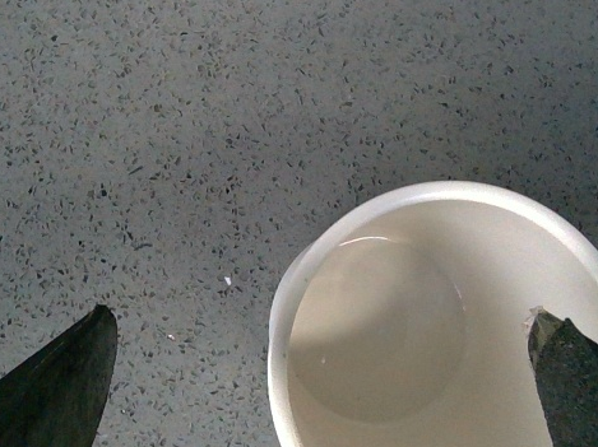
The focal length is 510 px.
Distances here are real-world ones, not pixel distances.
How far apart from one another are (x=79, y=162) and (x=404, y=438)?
0.163m

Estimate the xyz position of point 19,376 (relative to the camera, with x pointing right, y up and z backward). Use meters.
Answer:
(-0.043, -0.024, -0.076)

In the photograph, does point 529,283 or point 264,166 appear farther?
point 264,166

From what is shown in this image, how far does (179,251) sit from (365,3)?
0.133m

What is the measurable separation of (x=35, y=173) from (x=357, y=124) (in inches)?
5.19

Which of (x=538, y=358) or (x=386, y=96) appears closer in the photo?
(x=538, y=358)

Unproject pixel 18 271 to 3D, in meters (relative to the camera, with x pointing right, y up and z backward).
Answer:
(-0.109, -0.019, -0.191)

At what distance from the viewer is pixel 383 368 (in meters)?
0.201

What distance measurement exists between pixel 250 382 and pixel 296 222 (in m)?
0.065

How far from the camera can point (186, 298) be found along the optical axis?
0.198 meters

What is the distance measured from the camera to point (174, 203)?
200 mm

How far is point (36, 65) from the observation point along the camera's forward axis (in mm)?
202

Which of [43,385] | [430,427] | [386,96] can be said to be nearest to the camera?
[43,385]

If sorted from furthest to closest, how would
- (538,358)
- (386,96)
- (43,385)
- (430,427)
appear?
1. (386,96)
2. (430,427)
3. (538,358)
4. (43,385)

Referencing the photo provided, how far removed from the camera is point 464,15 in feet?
0.735

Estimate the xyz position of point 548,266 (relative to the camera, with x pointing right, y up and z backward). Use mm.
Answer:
(68, -12, -142)

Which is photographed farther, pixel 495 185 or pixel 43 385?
pixel 495 185

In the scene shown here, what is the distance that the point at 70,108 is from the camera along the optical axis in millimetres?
201

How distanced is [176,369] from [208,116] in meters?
0.102

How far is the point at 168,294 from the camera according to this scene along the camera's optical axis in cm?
19.7

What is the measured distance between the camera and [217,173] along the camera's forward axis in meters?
0.204

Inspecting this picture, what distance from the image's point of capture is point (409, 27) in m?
0.221

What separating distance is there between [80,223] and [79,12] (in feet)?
0.295
